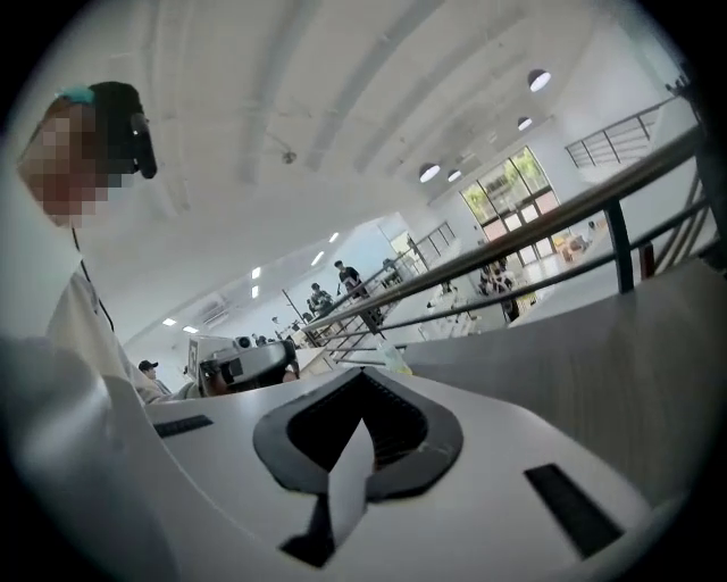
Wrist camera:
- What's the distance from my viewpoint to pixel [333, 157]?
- Roughly 3.18 m
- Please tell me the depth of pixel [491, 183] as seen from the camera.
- Roughly 5.26 m
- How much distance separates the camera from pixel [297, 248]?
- Roughly 2.79 m
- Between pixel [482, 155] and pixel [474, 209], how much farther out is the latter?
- Roughly 1.71 m
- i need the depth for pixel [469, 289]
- Roughly 7.15 m
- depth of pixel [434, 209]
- Roughly 6.67 m
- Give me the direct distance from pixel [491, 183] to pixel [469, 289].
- Roughly 4.59 m
